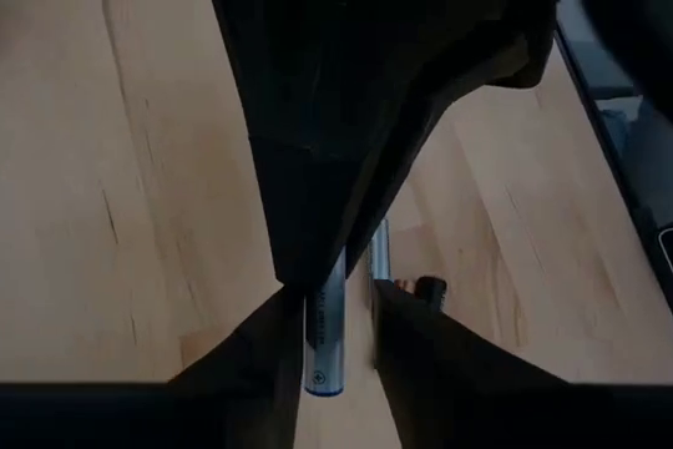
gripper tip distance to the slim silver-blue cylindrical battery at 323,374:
20mm
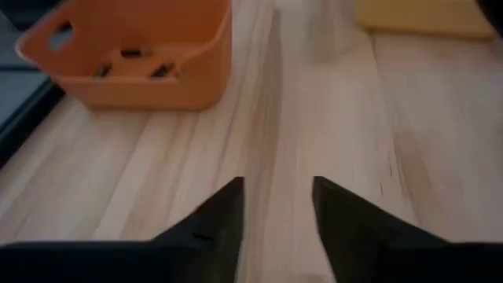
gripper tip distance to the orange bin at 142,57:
326mm
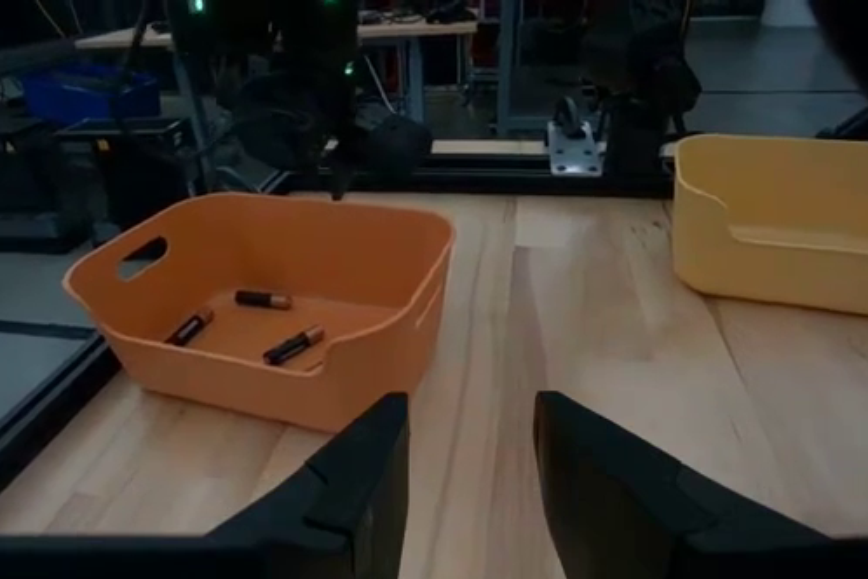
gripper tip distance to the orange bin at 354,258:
283mm
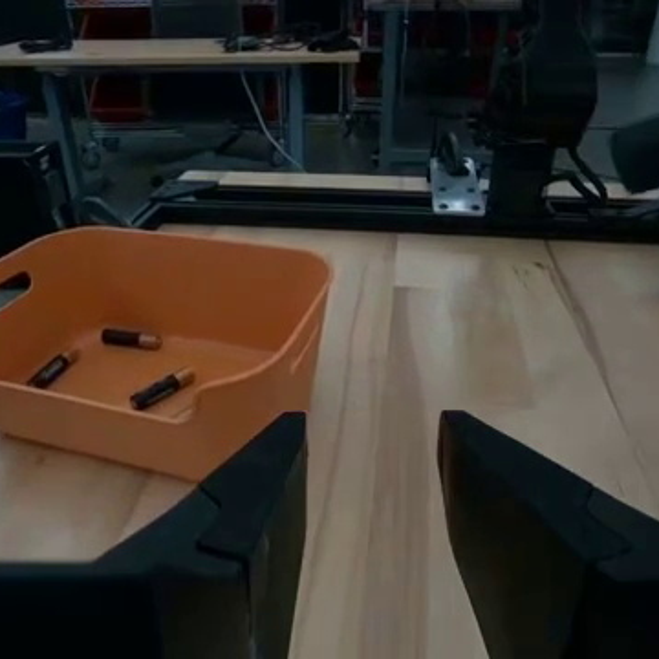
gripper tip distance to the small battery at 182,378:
280mm
